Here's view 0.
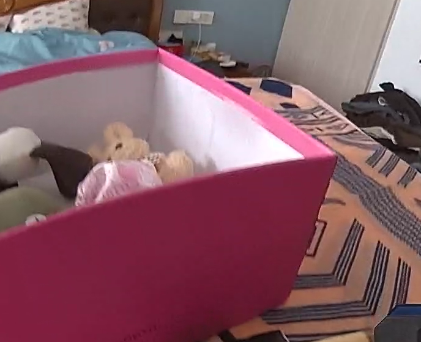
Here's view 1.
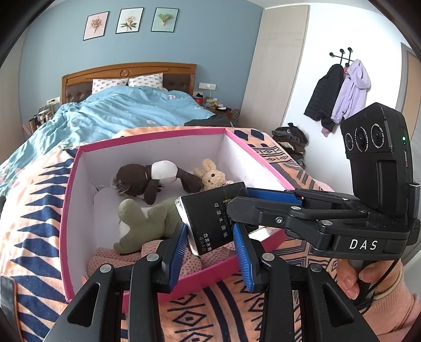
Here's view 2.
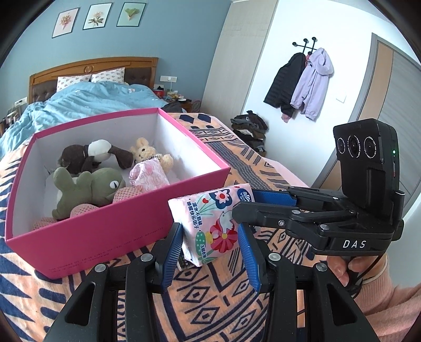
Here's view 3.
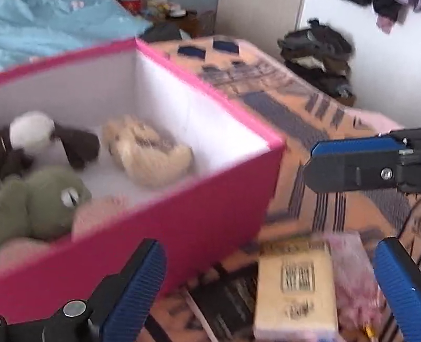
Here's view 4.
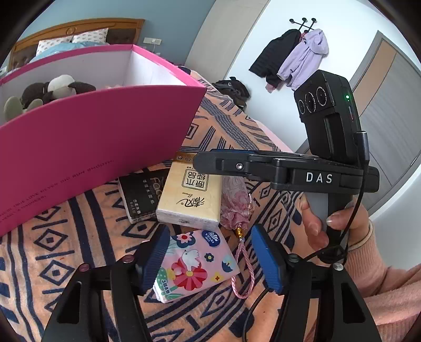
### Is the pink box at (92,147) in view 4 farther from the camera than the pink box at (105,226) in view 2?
no

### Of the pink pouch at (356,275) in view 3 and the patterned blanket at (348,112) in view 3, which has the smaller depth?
the pink pouch

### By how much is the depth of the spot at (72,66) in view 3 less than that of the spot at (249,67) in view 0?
2.154m

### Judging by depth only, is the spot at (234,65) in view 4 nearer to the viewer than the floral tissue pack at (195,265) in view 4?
no

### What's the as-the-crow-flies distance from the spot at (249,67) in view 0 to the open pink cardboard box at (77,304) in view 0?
2.467m

